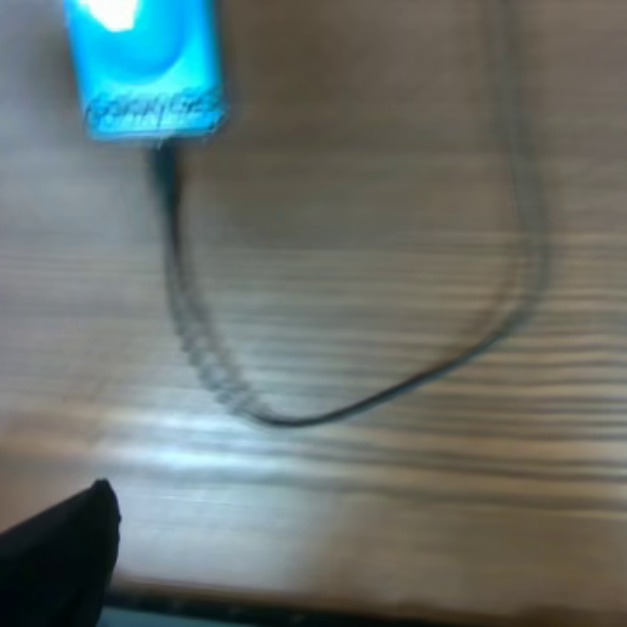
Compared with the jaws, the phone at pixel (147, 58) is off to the left.
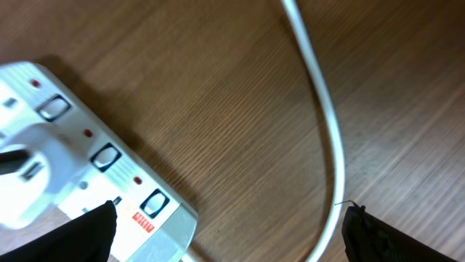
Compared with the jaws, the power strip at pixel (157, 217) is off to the left.
